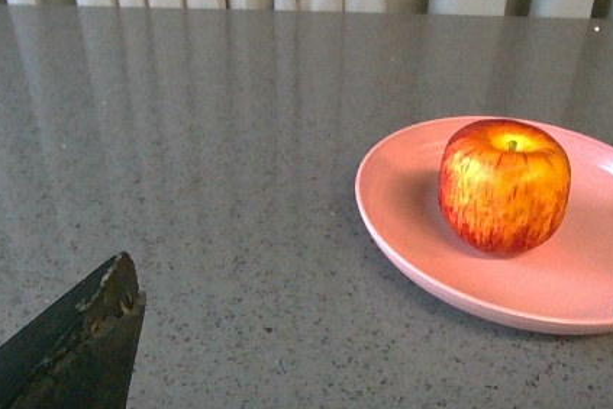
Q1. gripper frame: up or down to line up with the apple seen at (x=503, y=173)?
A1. Down.

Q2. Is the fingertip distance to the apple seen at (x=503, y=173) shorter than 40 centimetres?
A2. Yes.

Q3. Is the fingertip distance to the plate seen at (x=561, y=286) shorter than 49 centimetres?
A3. Yes.

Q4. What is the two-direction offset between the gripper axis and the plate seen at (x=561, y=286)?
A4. Right by 12.2 centimetres and down by 15.3 centimetres.

